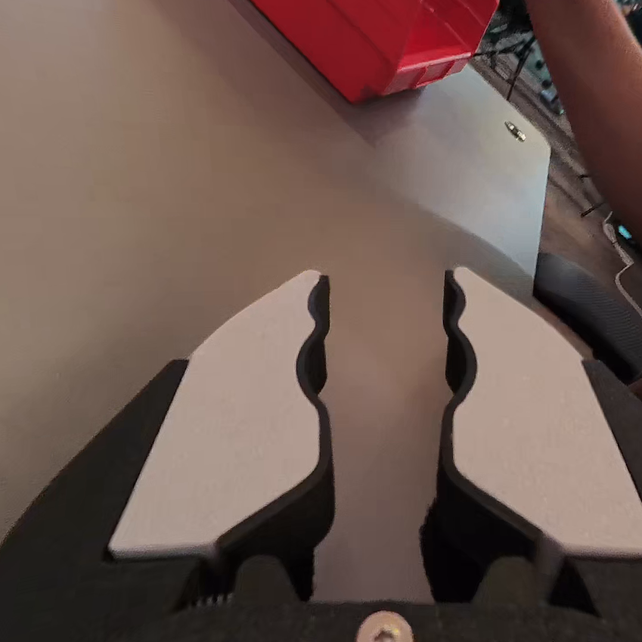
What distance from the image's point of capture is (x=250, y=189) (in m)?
0.289

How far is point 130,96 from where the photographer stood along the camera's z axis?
0.281 metres

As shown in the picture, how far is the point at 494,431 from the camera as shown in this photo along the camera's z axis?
0.075 m

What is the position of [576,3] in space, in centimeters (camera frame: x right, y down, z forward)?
(20.4, -25.3, 34.9)

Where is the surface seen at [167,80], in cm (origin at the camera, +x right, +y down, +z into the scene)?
(-8.9, -14.6, 30.4)

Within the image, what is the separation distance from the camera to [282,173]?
31.2 cm

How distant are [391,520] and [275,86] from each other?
0.307 metres

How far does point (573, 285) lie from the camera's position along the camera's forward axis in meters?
0.432

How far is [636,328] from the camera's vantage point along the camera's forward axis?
0.460 meters

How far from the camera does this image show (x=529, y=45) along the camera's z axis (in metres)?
2.460

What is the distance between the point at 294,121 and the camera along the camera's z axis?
34.9 cm

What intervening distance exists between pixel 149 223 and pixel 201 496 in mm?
195

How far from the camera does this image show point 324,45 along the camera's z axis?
0.385 meters

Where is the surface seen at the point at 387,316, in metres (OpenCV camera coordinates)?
(0.042, -0.003, 0.288)
